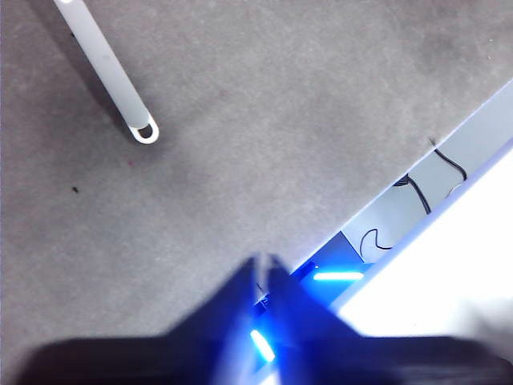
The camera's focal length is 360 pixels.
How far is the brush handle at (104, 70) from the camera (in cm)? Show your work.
Actual size ≈ 1.9 cm
Edges: (97, 75), (118, 62)
Apparent size = √((118 - 97)² + (75 - 62)²) = 25 px
Distance = focal length · actual size / apparent size = 360 · 1.9 / 25 = 27.4 cm
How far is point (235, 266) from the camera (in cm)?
29.3
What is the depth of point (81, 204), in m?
0.271
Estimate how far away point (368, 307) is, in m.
0.315
